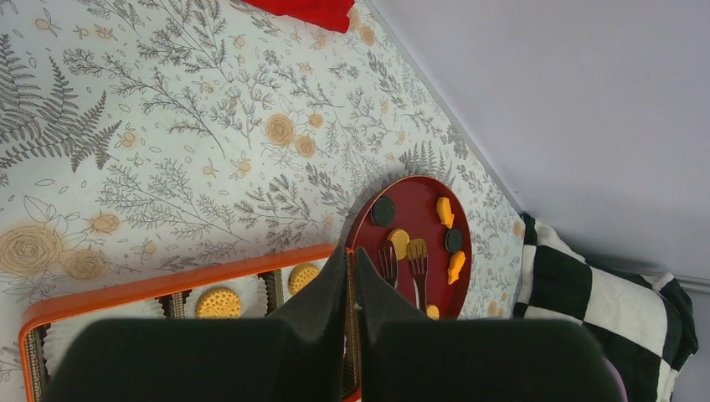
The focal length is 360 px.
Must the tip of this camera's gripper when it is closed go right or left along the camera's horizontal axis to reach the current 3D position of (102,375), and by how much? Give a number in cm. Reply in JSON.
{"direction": "left", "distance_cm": 2.0}

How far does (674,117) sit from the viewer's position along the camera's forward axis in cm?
48.8

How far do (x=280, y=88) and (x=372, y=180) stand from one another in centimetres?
18.8

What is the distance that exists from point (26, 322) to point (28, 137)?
0.148 m

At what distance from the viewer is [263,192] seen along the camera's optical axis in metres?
0.431

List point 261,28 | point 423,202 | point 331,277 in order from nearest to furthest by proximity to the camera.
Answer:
1. point 331,277
2. point 261,28
3. point 423,202

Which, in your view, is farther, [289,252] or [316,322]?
[289,252]

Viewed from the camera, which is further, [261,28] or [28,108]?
[261,28]

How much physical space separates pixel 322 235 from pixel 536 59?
1.278 ft

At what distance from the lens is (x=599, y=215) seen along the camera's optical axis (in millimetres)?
773

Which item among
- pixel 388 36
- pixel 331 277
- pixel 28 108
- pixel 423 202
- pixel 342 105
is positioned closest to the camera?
pixel 331 277

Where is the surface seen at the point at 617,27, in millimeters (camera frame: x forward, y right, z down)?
(419, 307, -209)

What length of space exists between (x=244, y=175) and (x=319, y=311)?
1.180ft

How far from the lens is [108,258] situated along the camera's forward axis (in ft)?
1.089

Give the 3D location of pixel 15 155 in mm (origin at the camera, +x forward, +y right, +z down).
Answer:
(290, -278, -40)

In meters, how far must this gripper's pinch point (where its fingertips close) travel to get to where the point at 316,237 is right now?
0.338

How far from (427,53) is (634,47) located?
274 mm

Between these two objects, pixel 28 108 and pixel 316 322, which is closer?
pixel 316 322

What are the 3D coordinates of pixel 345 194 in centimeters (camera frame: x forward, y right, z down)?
(51.3, -1.6, -1.4)

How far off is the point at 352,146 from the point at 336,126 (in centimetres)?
3.9

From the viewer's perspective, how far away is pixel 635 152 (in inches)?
22.54

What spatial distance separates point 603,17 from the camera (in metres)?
0.416

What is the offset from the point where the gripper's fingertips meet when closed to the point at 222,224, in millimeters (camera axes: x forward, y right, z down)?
(251, -148, 3)

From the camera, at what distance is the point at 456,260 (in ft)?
2.174

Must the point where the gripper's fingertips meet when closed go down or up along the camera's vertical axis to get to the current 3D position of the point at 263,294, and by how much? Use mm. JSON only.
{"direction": "down", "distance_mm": 83}

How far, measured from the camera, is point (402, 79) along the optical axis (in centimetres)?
58.3

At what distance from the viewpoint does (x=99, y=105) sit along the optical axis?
32.5 cm
